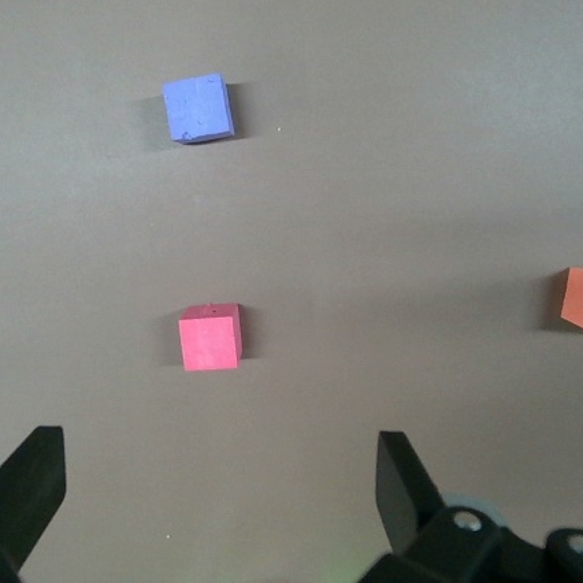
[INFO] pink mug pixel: No pink mug in view
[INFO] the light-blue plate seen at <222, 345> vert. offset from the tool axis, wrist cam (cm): Not found
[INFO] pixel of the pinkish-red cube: <210, 340>
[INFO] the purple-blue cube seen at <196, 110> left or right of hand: left
